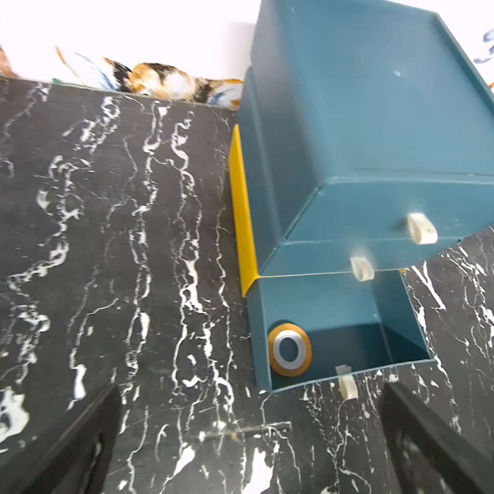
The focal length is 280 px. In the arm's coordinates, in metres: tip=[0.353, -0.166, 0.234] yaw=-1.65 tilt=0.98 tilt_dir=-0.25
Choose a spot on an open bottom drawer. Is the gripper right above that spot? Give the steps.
Open bottom drawer: pixel (319, 308)
Spot straight below the gripper: (200, 398)
Error right in the image ≈ 0.142 m
Error up in the image ≈ 0.096 m
Image right, in the arm's axes = (cos(yaw), sin(yaw)) = (cos(-1.65), sin(-1.65)) = (-0.079, -0.997)
Image up, in the arm's axes = (-sin(yaw), cos(yaw)) = (0.997, -0.079)
Move = error right × image right + error up × image up = 0.142 × (-0.079, -0.997) + 0.096 × (0.997, -0.079) = (0.084, -0.149) m
New position = tip + move = (0.353, -0.166) + (0.084, -0.149) = (0.437, -0.315) m
Length of the move = √(0.084² + (-0.149)²) = 0.171 m
Lined up (within 0.02 m)? 0.171 ≥ 0.02, so no
